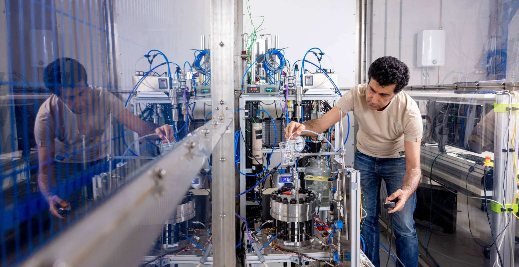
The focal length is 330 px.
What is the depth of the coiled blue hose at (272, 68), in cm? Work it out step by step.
Edges: (275, 48), (271, 83)
Physical size ≈ 33.1 cm
Size in the image = √((275 - 271)² + (83 - 48)²) = 35 px
Depth = focal length × physical size / size in the image = 330 × 33.1 / 35 = 312.1 cm
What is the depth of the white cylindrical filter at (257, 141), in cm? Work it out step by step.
Edges: (257, 122), (257, 164)
Physical size ≈ 36.8 cm
Size in the image = 164 - 122 = 42 px
Depth = focal length × physical size / size in the image = 330 × 36.8 / 42 = 289.1 cm
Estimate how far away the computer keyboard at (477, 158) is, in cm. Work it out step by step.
Edges: (460, 155), (492, 159)
Physical size ≈ 20.9 cm
Size in the image = √((492 - 460)² + (159 - 155)²) = 32 px
Depth = focal length × physical size / size in the image = 330 × 20.9 / 32 = 215.5 cm
